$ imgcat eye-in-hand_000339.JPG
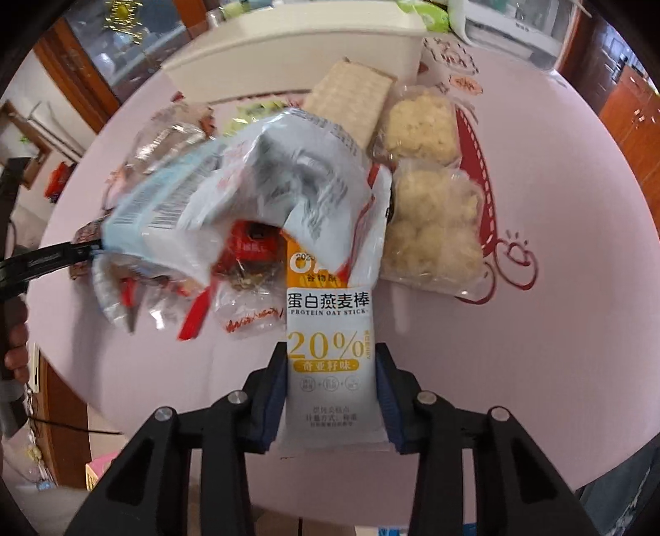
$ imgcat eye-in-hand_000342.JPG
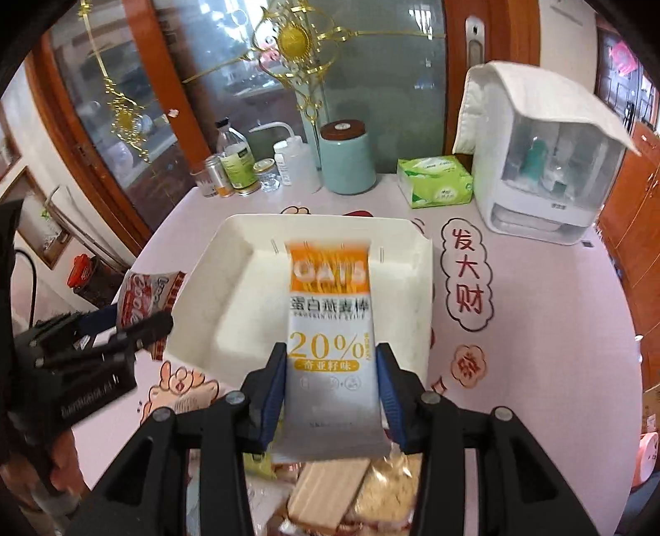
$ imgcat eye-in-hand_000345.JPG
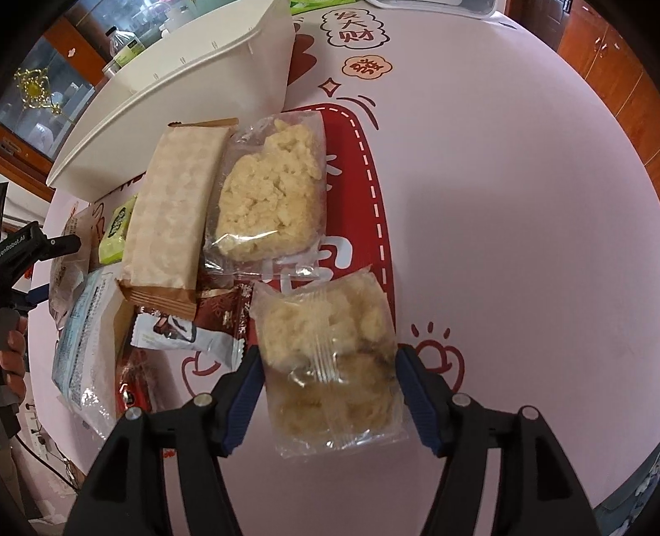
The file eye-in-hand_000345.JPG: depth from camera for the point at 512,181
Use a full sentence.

The depth of the point at 512,181 is 13.7 cm.

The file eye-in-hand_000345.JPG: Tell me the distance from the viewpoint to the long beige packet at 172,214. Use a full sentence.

The long beige packet at 172,214 is at a depth of 12.5 cm.

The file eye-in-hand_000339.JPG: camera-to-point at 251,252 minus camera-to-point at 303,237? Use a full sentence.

Along the optical axis, the point at 251,252 lies beyond the point at 303,237 by 3.8 cm.

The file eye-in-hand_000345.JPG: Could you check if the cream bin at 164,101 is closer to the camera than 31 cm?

yes

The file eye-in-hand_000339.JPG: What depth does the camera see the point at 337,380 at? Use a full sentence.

The point at 337,380 is at a depth of 9.7 cm.

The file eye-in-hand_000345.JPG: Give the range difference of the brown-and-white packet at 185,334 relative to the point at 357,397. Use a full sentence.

The front-to-back separation from the point at 357,397 back to the brown-and-white packet at 185,334 is 2.3 cm.

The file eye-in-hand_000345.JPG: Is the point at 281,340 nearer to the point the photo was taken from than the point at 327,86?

yes

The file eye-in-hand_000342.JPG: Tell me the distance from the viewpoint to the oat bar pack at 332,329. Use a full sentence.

From where the picture was taken, the oat bar pack at 332,329 is about 10.9 cm away.

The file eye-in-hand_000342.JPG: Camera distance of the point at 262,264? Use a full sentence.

Measured from the camera, the point at 262,264 is 43.1 cm away.

